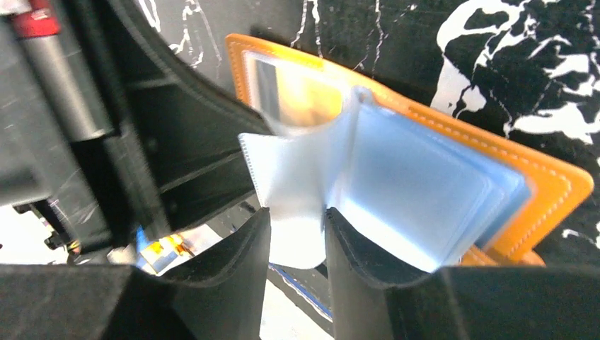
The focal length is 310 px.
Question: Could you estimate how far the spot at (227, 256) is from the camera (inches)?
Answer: About 3.3 inches

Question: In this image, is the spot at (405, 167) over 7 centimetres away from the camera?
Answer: Yep

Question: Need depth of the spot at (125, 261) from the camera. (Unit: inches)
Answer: About 4.2 inches

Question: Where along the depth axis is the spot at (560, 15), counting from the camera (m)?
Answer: About 0.076 metres

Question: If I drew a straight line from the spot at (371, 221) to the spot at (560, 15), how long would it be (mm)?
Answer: About 105 millimetres

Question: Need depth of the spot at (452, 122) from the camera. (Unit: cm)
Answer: About 10.3 centimetres

